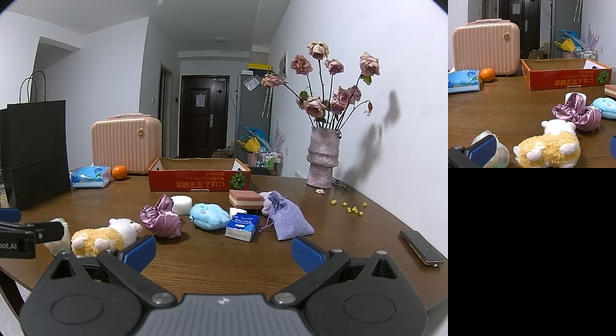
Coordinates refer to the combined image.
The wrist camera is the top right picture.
(1) I'd like to know the width of the yellow-and-white plush sheep at pixel (548,151).
[a] 4.6 centimetres [b] 7.0 centimetres [c] 15.9 centimetres [d] 10.5 centimetres
Solution: [d] 10.5 centimetres
(2) I need the actual distance from the yellow-and-white plush sheep at pixel (548,151) to the open red cardboard box at pixel (566,74), not the on-screen one.
[a] 40.6 centimetres [b] 23.8 centimetres [c] 13.9 centimetres
Solution: [a] 40.6 centimetres
(3) I'm trying to tell which is farther from the camera, the open red cardboard box at pixel (566,74) or the yellow-and-white plush sheep at pixel (548,151).
[a] the open red cardboard box [b] the yellow-and-white plush sheep
Solution: [a] the open red cardboard box
